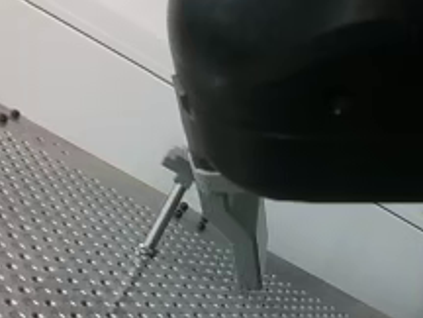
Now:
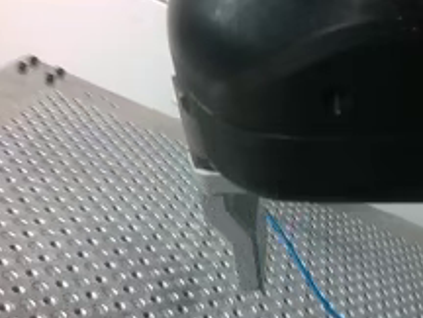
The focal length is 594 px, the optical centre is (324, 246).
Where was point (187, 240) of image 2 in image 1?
[107, 288]
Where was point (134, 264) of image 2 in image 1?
[40, 304]
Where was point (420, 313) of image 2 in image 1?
out of view
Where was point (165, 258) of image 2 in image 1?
[77, 303]
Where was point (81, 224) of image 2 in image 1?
out of view
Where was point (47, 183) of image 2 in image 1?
out of view
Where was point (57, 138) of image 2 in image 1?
out of view
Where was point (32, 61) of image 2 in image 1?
out of view
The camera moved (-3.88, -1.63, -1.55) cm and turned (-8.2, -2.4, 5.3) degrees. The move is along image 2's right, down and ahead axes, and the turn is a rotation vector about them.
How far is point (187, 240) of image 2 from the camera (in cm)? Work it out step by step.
Match in image 1: (107, 288)
Lens distortion: small
Corrected for the turn = (107, 288) rotated by (8.2, 2.4, -5.3) degrees = (136, 221)
Parallax in x = 136 - 187 = -51 px
Pixels from centre = 136 - 324 = -188 px
Depth = (focal length * move right - pixels from centre * move ahead) / parallax = (594 * (-3.88) - (-188) * (-1.55)) / (-51) = (-2304.72 - 291.4) / (-51) = -2596.12 / (-51) = 50.9 cm
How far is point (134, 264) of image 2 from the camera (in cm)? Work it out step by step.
Match in image 1: (40, 304)
Lens distortion: small
Corrected for the turn = (40, 304) rotated by (8.2, 2.4, -5.3) degrees = (74, 243)
Parallax in x = 74 - 134 = -60 px
Pixels from centre = 74 - 324 = -250 px
Depth = (focal length * move right - pixels from centre * move ahead) / parallax = (594 * (-3.88) - (-250) * (-1.55)) / (-60) = (-2304.72 - 387.5) / (-60) = -2692.22 / (-60) = 44.9 cm
